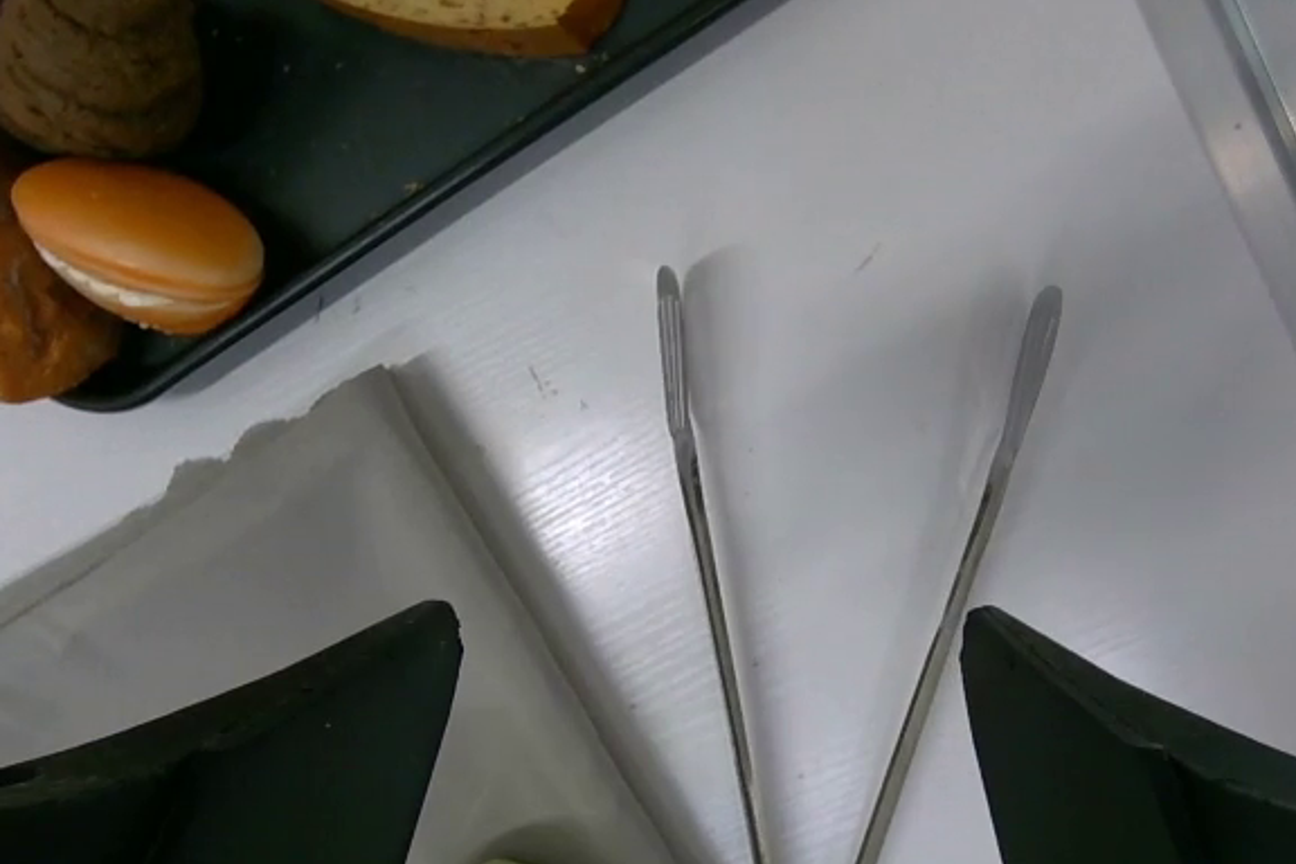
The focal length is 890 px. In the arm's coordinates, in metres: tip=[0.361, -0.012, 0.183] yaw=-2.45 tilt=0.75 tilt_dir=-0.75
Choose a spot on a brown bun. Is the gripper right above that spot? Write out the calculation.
Brown bun: pixel (138, 230)
Going straight down, the gripper lands at: (785, 505)
Gap right in the picture ≈ -0.197 m
Gap up in the picture ≈ 0.089 m
Picture right, in the arm's axes = (cos(yaw), sin(yaw)) = (cos(-2.45), sin(-2.45)) = (-0.770, -0.638)
Picture up, in the arm's axes = (-sin(yaw), cos(yaw)) = (0.638, -0.770)
Move = gap right * picture right + gap up * picture up = -0.197 * (-0.770, -0.638) + 0.089 * (0.638, -0.770) = (0.208, 0.057) m
Goal = tip + move = (0.361, -0.012) + (0.208, 0.057) = (0.569, 0.045) m
Length of the move = sqrt(0.208^2 + 0.057^2) = 0.216 m
Lined up (within 0.02 m)? 0.216 >= 0.02, so no
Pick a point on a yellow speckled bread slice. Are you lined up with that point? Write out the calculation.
Yellow speckled bread slice: pixel (511, 16)
Going straight down, the gripper lands at: (785, 505)
Gap right in the picture ≈ -0.085 m
Gap up in the picture ≈ 0.157 m
Picture right, in the arm's axes = (cos(yaw), sin(yaw)) = (cos(-2.45), sin(-2.45)) = (-0.770, -0.638)
Picture up, in the arm's axes = (-sin(yaw), cos(yaw)) = (0.638, -0.770)
Move = gap right * picture right + gap up * picture up = -0.085 * (-0.770, -0.638) + 0.157 * (0.638, -0.770) = (0.166, -0.067) m
Goal = tip + move = (0.361, -0.012) + (0.166, -0.067) = (0.527, -0.079) m
Length of the move = sqrt(0.166^2 + (-0.067)^2) = 0.179 m
Lined up (within 0.02 m)? 0.179 >= 0.02, so no
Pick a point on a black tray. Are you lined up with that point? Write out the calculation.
Black tray: pixel (347, 133)
Going straight down, the gripper lands at: (785, 505)
Gap right in the picture ≈ -0.155 m
Gap up in the picture ≈ 0.131 m
Picture right, in the arm's axes = (cos(yaw), sin(yaw)) = (cos(-2.45), sin(-2.45)) = (-0.770, -0.638)
Picture up, in the arm's axes = (-sin(yaw), cos(yaw)) = (0.638, -0.770)
Move = gap right * picture right + gap up * picture up = -0.155 * (-0.770, -0.638) + 0.131 * (0.638, -0.770) = (0.203, -0.002) m
Goal = tip + move = (0.361, -0.012) + (0.203, -0.002) = (0.564, -0.014) m
Length of the move = sqrt(0.203^2 + (-0.002)^2) = 0.203 m
Lined up (within 0.02 m)? 0.203 >= 0.02, so no
